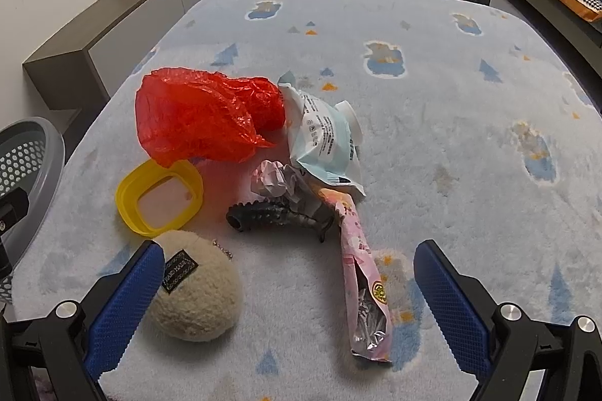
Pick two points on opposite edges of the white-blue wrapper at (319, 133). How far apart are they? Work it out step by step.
True size ≈ 4.7 cm
Endpoints: (288, 139), (350, 129)
Size in pixels = √((350 - 288)² + (139 - 129)²) = 63 px
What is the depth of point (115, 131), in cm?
30.5
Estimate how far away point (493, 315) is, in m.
0.06
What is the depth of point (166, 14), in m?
0.94
